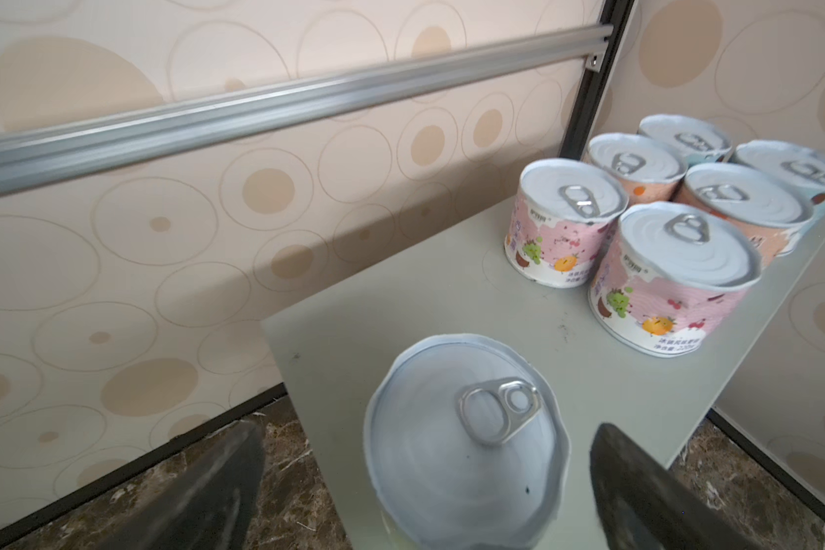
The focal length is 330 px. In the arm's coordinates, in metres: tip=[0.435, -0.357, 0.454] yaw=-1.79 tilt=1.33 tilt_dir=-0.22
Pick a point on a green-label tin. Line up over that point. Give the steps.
Green-label tin: at (470, 476)
Where the gripper would land: (422, 480)
Offset right in the image: about 0.016 m
Offset up in the image: about 0.002 m
Image right, in the arm's axes = (cos(yaw), sin(yaw)) = (cos(-1.79), sin(-1.79)) = (-0.217, -0.976)
Image up, in the arm's axes = (-sin(yaw), cos(yaw)) = (0.976, -0.217)
Move = offset right * image right + offset up * image up = 0.016 * (-0.217, -0.976) + 0.002 * (0.976, -0.217) = (-0.002, -0.016) m
Target = tip + move = (0.435, -0.357) + (-0.002, -0.016) = (0.433, -0.373) m
Length of the move = sqrt((-0.002)^2 + (-0.016)^2) = 0.016 m
Lined up already (within 0.02 m)? 0.016 < 0.02, so yes
